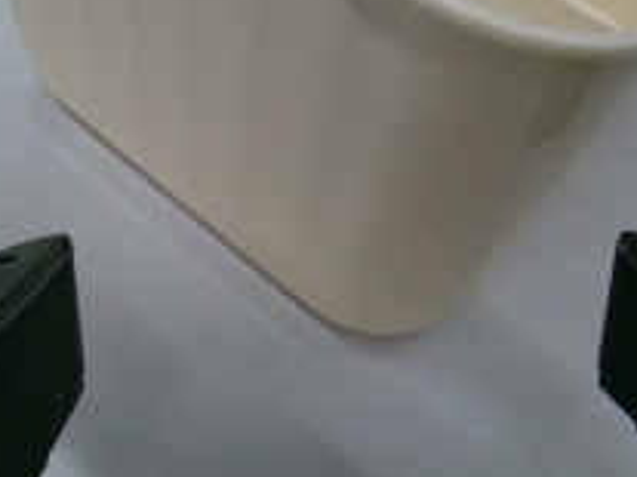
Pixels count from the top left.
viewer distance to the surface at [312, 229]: 4.9 inches
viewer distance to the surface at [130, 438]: 5.2 inches
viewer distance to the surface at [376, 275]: 4.9 inches
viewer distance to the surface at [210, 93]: 4.6 inches
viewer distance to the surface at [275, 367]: 5.8 inches
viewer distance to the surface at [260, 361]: 5.8 inches
